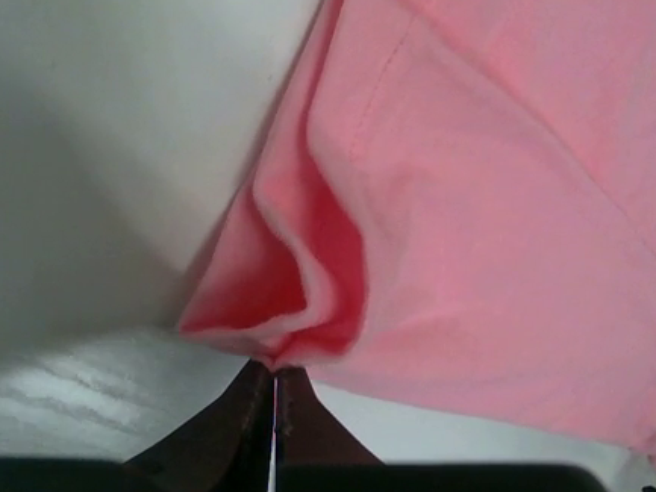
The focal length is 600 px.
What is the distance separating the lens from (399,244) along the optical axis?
16.9 cm

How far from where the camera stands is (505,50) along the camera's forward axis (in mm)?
165

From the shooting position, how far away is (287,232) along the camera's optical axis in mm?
139

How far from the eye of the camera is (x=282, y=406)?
0.101 metres

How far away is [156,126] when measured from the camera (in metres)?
0.113

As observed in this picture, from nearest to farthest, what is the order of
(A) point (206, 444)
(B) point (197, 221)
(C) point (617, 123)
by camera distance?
(A) point (206, 444) → (B) point (197, 221) → (C) point (617, 123)

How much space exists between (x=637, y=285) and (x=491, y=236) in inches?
5.96

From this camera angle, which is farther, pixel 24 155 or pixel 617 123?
pixel 617 123

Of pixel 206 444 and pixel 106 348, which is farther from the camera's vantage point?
pixel 106 348

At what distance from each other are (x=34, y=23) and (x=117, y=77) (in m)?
0.016

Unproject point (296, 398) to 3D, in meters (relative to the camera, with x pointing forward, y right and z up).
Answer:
(0.106, -0.006, -0.028)

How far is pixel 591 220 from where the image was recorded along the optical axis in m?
0.243

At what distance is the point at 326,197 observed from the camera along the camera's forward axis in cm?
14.3

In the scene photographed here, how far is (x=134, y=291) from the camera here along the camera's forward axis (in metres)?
0.125

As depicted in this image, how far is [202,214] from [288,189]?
21 millimetres

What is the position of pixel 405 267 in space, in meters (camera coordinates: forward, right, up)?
(0.177, 0.023, -0.006)

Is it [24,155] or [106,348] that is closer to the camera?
[24,155]

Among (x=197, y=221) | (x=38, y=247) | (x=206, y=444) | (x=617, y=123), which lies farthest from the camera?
(x=617, y=123)

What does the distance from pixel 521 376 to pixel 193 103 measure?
0.212 m

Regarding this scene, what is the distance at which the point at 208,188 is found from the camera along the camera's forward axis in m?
0.126

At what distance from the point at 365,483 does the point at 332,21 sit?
4.43 inches

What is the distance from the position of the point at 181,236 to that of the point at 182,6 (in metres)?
0.045

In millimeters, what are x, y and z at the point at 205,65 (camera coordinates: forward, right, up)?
(114, -23, 34)
